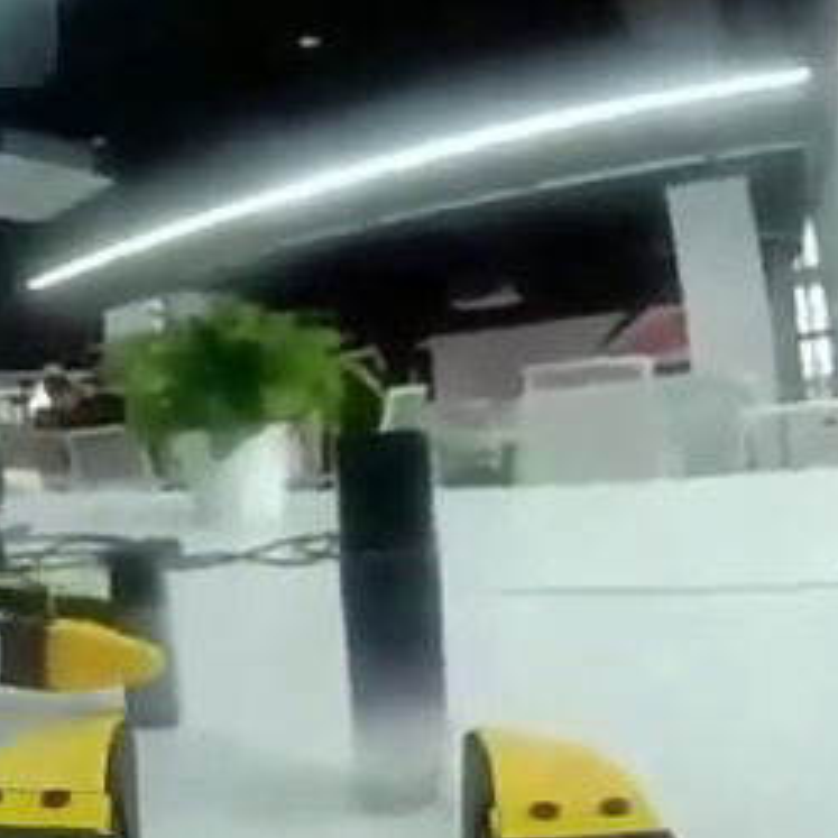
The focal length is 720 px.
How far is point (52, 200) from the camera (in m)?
4.420
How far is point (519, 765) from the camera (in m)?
0.088
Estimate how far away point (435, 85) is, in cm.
361.1
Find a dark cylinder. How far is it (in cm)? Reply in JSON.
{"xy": [388, 472], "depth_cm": 20.7}
